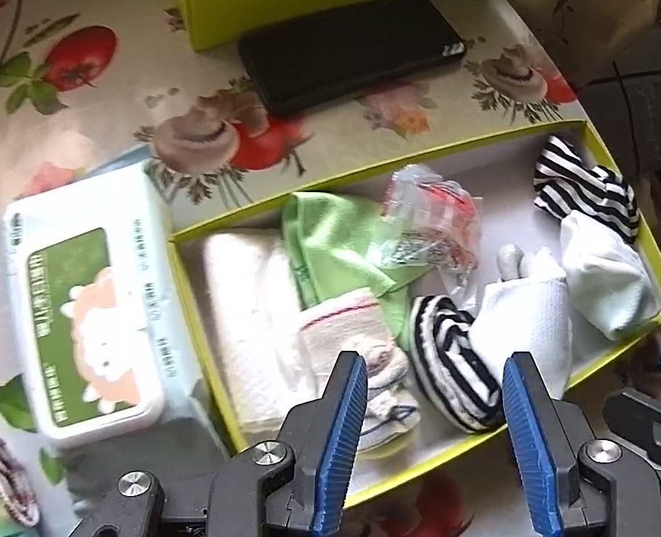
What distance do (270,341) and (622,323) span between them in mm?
195

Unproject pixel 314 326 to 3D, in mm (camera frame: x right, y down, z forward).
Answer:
(-8, 27, 213)

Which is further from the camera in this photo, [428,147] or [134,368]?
[428,147]

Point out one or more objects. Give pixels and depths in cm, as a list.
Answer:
- plastic bag [434, 219]: 23.3 cm
- phone [352, 51]: 30.3 cm
- wet-wipe pack [92, 331]: 17.7 cm
- shallow box lid [651, 251]: 25.4 cm
- table [84, 107]: 28.1 cm

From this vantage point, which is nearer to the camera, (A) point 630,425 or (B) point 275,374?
(A) point 630,425

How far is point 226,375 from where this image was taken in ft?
0.710

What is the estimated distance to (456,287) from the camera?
240 mm

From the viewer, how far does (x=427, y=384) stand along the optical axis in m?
0.226

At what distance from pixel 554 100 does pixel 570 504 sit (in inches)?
13.37

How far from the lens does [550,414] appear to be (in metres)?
0.087

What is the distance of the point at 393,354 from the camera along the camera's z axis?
0.694ft

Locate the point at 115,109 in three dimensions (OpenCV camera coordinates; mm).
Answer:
(-156, -106, 283)

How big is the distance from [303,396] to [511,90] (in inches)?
10.77

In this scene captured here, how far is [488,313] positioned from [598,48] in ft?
1.169

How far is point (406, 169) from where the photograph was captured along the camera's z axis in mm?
247

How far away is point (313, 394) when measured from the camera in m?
0.220

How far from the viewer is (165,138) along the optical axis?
0.917 ft

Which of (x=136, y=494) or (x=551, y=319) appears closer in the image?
(x=136, y=494)
